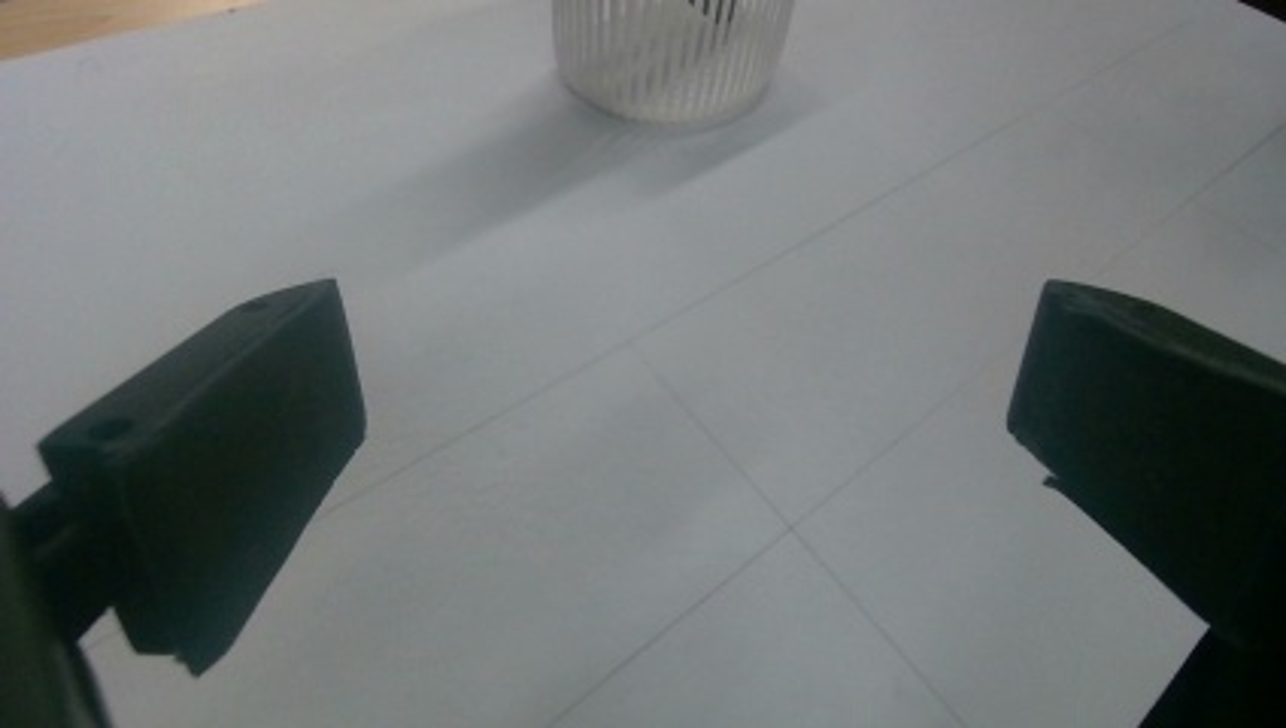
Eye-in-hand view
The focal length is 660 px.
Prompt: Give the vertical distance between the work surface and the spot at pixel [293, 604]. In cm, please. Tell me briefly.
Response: Measured up from the work surface, the spot at pixel [293, 604] is at 0.0 cm.

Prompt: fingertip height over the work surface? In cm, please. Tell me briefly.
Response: The fingertips are 12.6 cm off the work surface.

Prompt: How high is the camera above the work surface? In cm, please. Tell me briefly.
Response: The lens's height over the work surface is 21.3 cm.

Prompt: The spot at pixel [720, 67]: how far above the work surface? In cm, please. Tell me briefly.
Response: Measured up from the work surface, the spot at pixel [720, 67] is at 3.4 cm.

